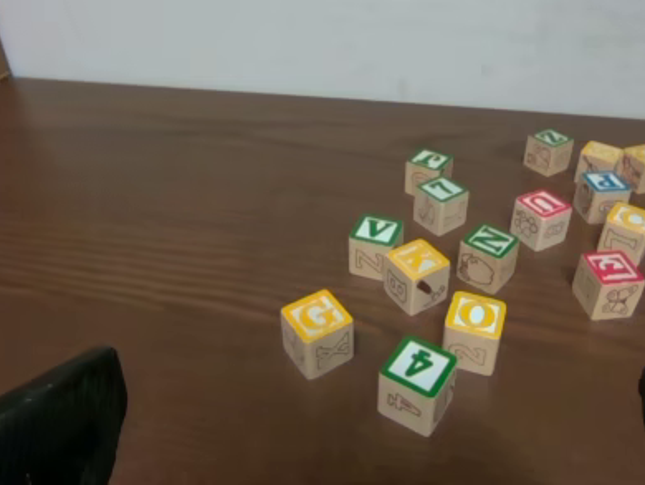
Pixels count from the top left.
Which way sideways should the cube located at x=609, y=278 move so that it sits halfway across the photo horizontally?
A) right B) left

B) left

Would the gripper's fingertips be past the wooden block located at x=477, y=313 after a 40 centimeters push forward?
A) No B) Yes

B) Yes

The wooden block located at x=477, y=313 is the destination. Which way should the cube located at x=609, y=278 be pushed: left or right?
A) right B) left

B) left

